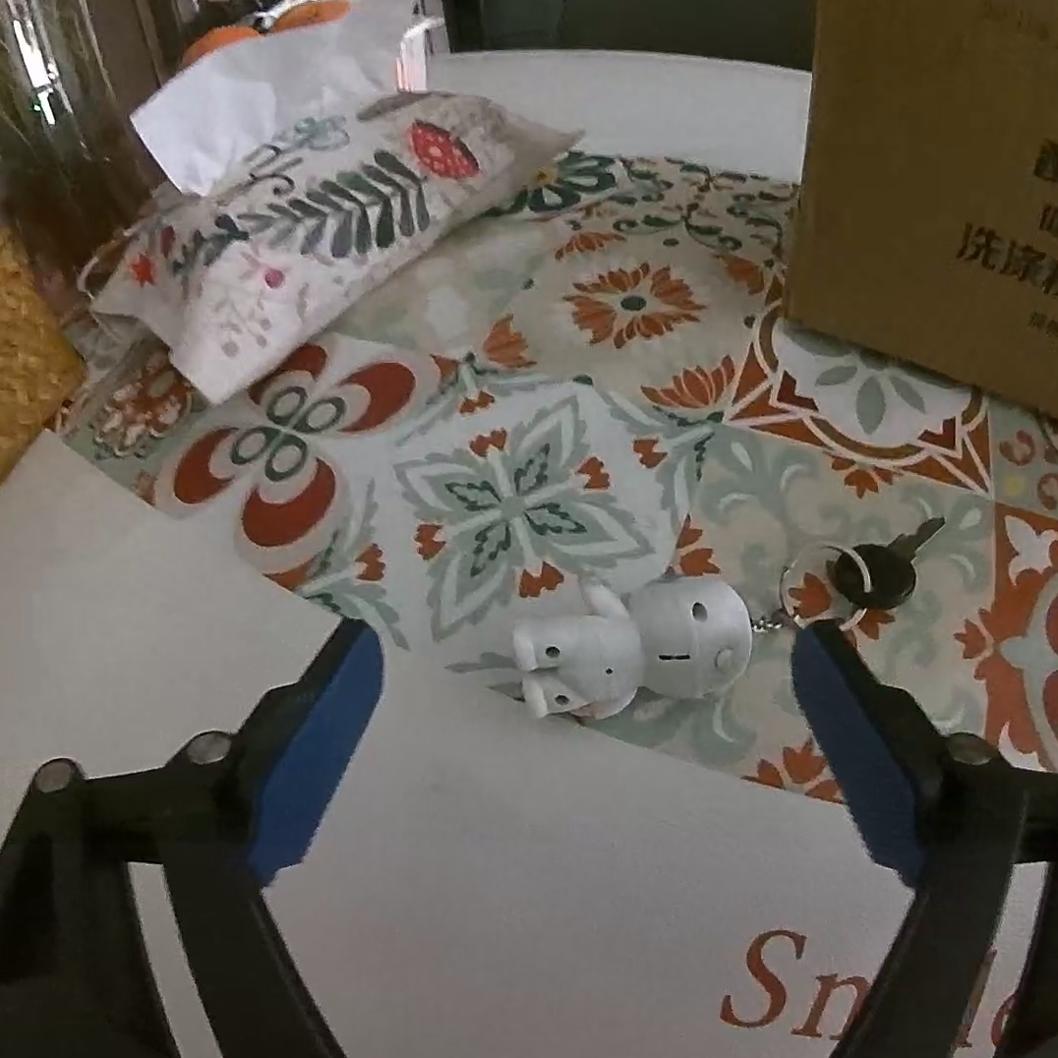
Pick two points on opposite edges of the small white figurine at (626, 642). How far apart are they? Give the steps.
Real size ≈ 4.8 cm
Endpoints: (519, 665), (749, 616)
Apparent size = √((749 − 519)² + (665 − 616)²) = 235 px
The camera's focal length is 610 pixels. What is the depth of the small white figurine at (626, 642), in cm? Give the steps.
Depth = focal length × real size ÷ apparent size = 610 × 4.8 ÷ 235 = 12.5 cm
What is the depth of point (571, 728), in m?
0.129
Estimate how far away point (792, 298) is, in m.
0.192
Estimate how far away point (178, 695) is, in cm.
13.5
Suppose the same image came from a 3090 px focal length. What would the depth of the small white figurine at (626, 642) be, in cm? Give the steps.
Depth = focal length × real size ÷ apparent size = 3090 × 4.8 ÷ 235 = 63.1 cm
